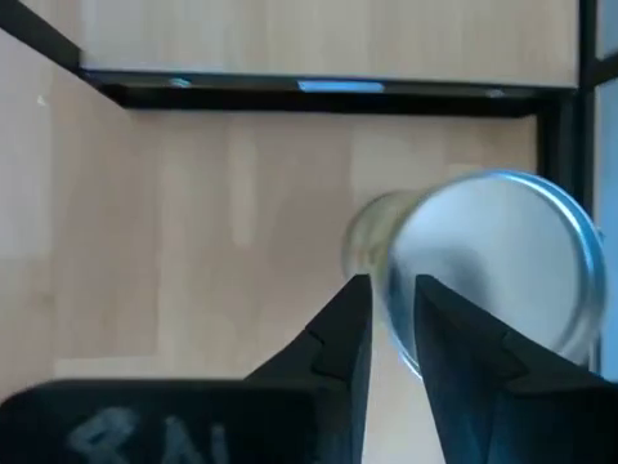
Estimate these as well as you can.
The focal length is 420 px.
> distance from camera to the spot at 14,18? Give it in centimetres.
The camera sees the spot at 14,18 at a depth of 12.6 centimetres.
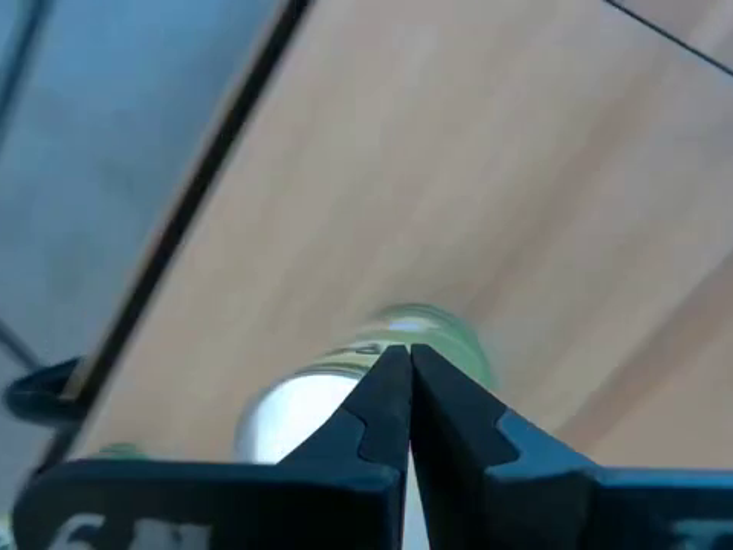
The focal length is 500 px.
> distance from camera to the spot at 309,51? Give it in centimetres.
The camera sees the spot at 309,51 at a depth of 22.2 centimetres.
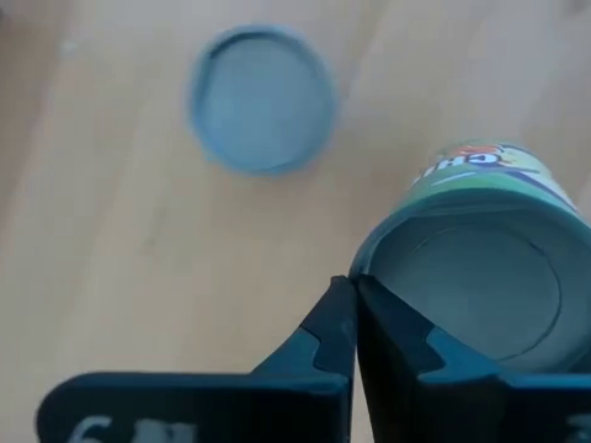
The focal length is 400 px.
> distance from camera to the spot at 211,71? Give it in centimetres.
The camera sees the spot at 211,71 at a depth of 17.9 centimetres.
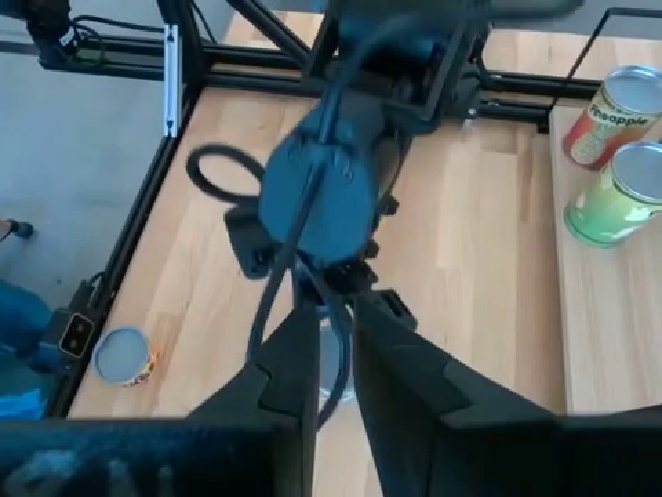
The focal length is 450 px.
> distance from camera to the spot at 116,108? Give it in centimetres.
The camera sees the spot at 116,108 at a depth of 176.2 centimetres.
